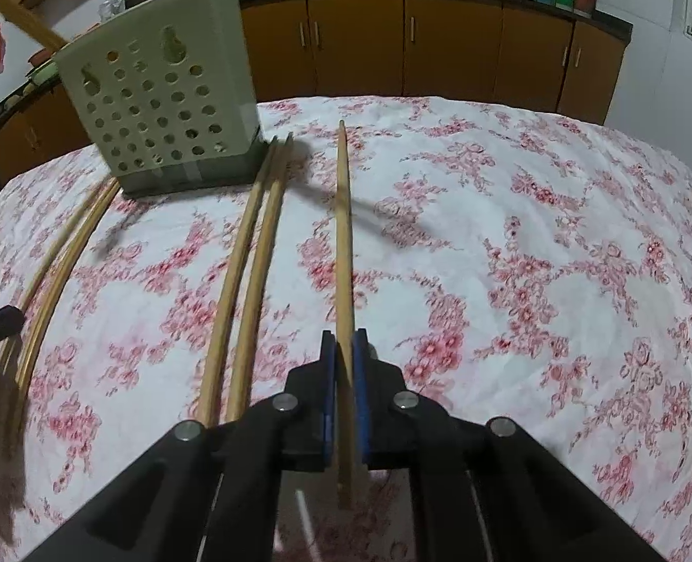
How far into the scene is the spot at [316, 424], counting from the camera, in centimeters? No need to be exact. 7
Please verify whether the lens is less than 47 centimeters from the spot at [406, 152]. Yes.
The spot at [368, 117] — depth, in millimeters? 261
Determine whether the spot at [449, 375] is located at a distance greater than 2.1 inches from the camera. Yes.
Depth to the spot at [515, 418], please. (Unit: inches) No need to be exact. 4
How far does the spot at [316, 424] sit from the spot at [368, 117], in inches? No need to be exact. 10
